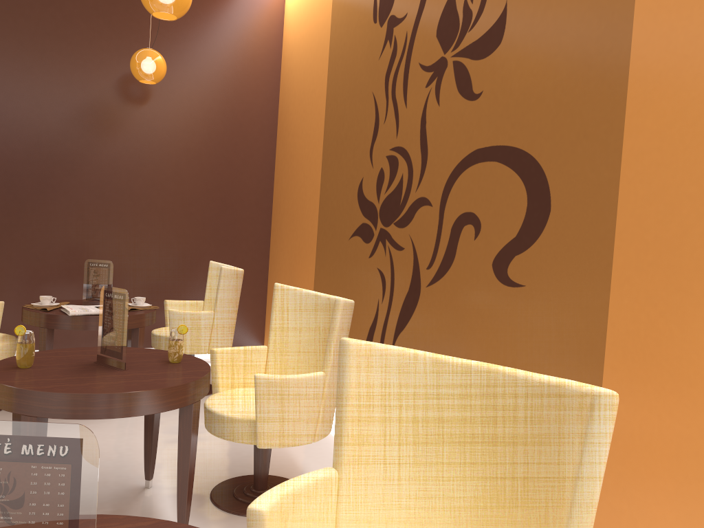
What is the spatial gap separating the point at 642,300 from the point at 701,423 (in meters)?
0.39

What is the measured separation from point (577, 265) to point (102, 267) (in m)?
3.39

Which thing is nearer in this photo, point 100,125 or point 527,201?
point 527,201

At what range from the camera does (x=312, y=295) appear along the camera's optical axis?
10.7 feet

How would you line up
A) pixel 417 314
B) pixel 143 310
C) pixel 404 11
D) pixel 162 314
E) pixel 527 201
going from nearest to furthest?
pixel 527 201 → pixel 417 314 → pixel 404 11 → pixel 143 310 → pixel 162 314

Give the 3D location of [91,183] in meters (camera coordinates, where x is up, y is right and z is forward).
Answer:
(0.73, -2.38, 5.58)

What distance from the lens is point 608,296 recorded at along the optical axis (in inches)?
79.2

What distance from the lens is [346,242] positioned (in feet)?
14.0

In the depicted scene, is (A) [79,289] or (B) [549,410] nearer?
(B) [549,410]

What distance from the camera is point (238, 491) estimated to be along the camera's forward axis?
2977mm

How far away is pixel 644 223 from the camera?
189cm

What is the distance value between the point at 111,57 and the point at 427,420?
5.17 meters

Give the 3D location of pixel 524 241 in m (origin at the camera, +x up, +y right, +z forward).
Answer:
(0.09, 0.69, 2.43)

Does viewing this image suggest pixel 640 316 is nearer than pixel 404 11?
Yes

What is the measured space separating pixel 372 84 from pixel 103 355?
7.81 ft

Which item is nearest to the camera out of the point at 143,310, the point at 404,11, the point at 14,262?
the point at 404,11

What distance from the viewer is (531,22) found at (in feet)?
8.04

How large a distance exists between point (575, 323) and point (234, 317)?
3.14 metres

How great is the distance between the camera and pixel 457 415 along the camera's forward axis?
5.29 feet

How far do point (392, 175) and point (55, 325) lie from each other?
2334 millimetres

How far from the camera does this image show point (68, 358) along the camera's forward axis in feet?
8.78

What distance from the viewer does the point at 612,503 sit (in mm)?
1953

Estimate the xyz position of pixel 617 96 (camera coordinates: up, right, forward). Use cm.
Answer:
(55, 88, 201)
